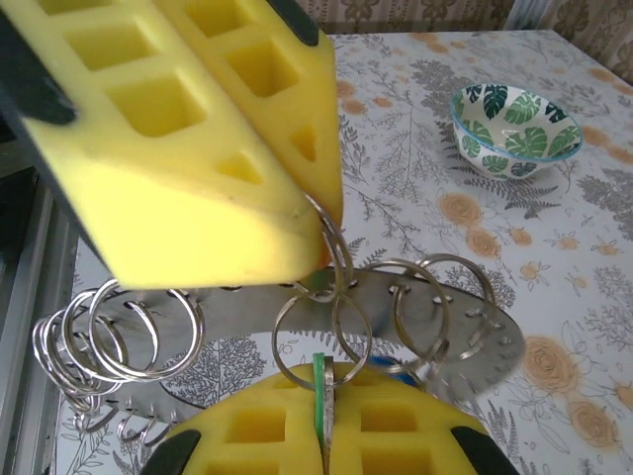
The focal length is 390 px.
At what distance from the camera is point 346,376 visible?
0.269 feet

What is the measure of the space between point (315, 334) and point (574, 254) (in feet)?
0.788

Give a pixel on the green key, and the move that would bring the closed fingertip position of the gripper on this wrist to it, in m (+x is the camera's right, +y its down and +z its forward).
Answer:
(318, 381), offset (-0.001, -0.007, -0.018)

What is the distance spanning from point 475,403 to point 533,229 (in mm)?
181

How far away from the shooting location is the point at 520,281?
0.309 meters

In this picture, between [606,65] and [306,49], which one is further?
[606,65]

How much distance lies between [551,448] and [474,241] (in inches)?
6.26

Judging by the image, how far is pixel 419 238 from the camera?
1.073ft

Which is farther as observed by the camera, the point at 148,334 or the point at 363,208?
the point at 363,208

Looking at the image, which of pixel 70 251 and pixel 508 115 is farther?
pixel 508 115

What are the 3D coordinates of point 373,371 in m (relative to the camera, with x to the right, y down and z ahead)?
(0.012, 0.030, 0.085)

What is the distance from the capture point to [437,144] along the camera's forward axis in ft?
1.358

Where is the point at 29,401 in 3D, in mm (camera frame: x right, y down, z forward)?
(-169, 95, 222)

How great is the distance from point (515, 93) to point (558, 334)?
0.822ft

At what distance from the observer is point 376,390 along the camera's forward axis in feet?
0.248

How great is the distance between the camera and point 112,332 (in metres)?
0.102

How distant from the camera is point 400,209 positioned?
34.7 centimetres

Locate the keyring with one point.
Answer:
(444, 322)

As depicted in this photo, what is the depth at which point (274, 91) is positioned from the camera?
0.070 metres
